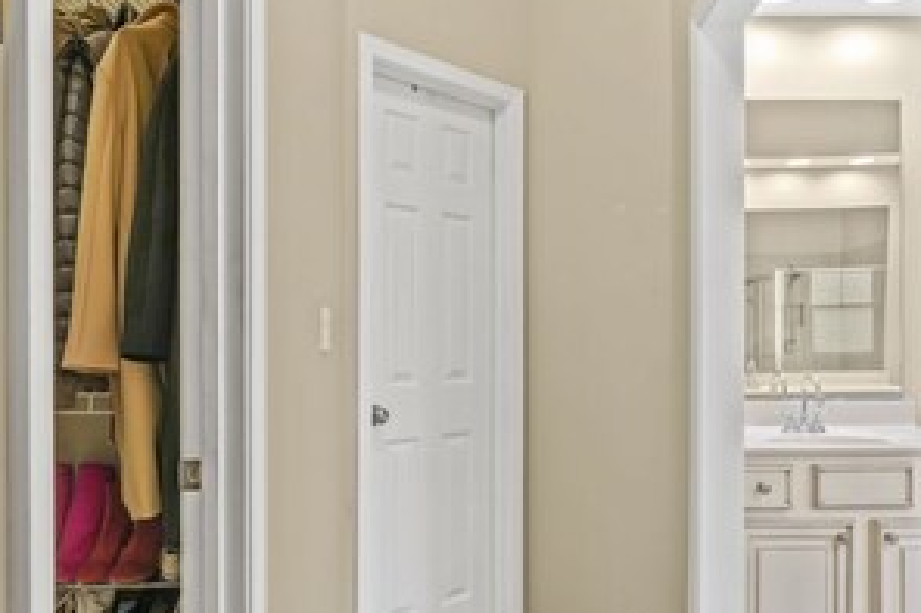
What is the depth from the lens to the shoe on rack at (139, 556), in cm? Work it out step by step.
Edges: (134, 520), (134, 583)
True size parallel to the image plane ≈ 15.1 cm
Apparent size = 583 - 520 = 63 px
Focal length ≈ 910 px
Distance = focal length × true size / apparent size = 910 × 15.1 / 63 = 218.1 cm
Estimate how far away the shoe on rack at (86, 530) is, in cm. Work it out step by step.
Edges: (96, 462), (70, 583)
True size parallel to the image plane ≈ 29.1 cm
Apparent size = √((96 - 70)² + (583 - 462)²) = 124 px
Distance = focal length × true size / apparent size = 910 × 29.1 / 124 = 213.6 cm
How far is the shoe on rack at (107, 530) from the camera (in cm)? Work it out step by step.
Edges: (116, 477), (87, 583)
True size parallel to the image plane ≈ 26.1 cm
Apparent size = √((116 - 87)² + (583 - 477)²) = 110 px
Distance = focal length × true size / apparent size = 910 × 26.1 / 110 = 215.9 cm
